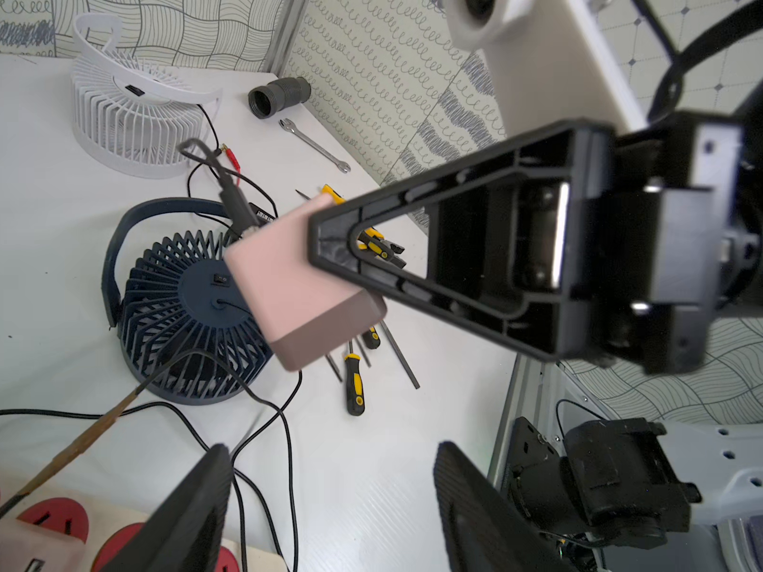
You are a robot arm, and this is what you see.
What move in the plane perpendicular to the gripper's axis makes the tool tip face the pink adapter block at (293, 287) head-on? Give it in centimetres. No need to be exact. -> 1 left and 4 up
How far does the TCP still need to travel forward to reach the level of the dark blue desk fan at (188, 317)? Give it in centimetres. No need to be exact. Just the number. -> 14
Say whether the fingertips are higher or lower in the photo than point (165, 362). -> lower
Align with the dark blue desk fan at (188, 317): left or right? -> left
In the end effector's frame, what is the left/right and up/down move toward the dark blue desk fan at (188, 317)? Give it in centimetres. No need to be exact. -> 11 left and 4 down
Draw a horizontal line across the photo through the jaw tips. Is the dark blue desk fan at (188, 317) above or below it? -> above
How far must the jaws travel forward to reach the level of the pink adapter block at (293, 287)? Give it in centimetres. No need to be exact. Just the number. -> 3
